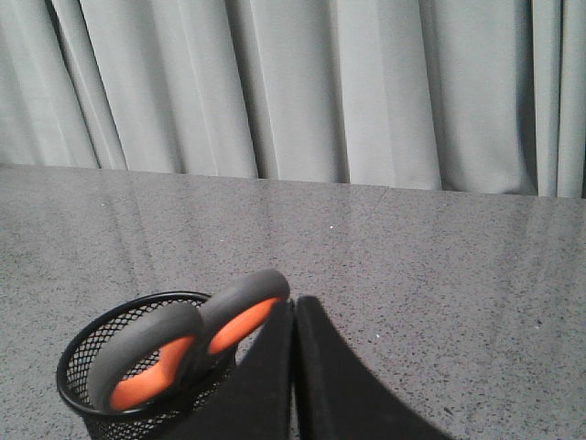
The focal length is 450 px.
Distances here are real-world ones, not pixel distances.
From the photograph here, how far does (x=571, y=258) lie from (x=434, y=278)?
0.442ft

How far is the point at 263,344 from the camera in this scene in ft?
0.291

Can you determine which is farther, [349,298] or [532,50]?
[532,50]

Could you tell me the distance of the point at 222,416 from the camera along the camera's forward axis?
66mm

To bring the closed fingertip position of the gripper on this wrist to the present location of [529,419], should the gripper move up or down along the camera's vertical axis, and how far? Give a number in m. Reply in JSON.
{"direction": "down", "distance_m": 0.096}

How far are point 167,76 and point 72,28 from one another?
0.167m

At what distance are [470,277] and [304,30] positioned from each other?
400mm

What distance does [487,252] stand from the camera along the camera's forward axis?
0.455 metres

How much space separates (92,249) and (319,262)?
0.937 ft

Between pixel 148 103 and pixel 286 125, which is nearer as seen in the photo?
pixel 286 125

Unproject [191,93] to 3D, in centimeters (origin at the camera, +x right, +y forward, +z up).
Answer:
(-17.3, 74.3, 19.4)

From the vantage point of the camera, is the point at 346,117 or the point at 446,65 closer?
the point at 446,65

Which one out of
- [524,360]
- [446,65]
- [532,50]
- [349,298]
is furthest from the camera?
[446,65]

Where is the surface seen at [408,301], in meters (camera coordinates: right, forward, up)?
(0.099, 0.394, -0.079)

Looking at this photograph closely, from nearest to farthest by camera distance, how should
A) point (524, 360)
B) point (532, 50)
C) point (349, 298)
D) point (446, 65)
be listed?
point (524, 360) → point (349, 298) → point (532, 50) → point (446, 65)

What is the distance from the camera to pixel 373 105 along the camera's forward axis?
61.1 cm

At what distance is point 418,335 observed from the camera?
0.354 meters

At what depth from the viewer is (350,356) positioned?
0.084 meters

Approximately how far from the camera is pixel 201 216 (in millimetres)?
610

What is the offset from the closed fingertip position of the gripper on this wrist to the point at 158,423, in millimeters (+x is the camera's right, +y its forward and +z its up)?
(-62, 84, -63)

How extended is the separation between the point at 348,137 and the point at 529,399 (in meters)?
0.438

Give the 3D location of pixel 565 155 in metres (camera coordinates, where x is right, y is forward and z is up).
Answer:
(0.336, 0.565, 0.069)

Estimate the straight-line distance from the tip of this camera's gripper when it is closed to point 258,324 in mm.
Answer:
55

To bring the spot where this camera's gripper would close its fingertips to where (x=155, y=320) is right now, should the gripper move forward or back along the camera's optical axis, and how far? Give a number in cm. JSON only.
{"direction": "forward", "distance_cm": 3.4}

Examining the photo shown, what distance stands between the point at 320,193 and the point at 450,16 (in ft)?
0.927

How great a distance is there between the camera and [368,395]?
0.071 meters

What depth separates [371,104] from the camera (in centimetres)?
61.1
